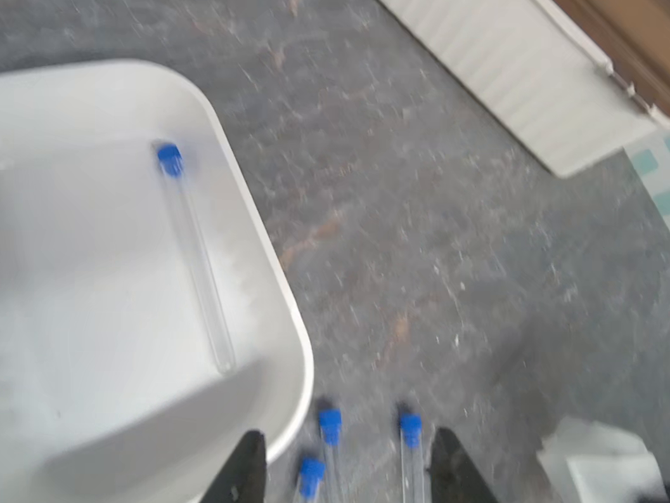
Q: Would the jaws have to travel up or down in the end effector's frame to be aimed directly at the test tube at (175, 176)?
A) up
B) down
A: B) down
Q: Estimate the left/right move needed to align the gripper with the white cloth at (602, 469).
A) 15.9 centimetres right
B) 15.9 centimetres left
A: A) 15.9 centimetres right
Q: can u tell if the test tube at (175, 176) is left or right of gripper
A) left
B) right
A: A) left
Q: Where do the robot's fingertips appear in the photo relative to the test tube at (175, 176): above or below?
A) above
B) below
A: B) below
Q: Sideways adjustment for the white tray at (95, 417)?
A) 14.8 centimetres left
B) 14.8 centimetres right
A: A) 14.8 centimetres left
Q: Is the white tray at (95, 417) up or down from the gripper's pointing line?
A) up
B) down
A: B) down
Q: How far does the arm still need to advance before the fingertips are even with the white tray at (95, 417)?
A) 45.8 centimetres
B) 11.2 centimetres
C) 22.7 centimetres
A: B) 11.2 centimetres
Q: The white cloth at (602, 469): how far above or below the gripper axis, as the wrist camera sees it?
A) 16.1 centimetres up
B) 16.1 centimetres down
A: B) 16.1 centimetres down
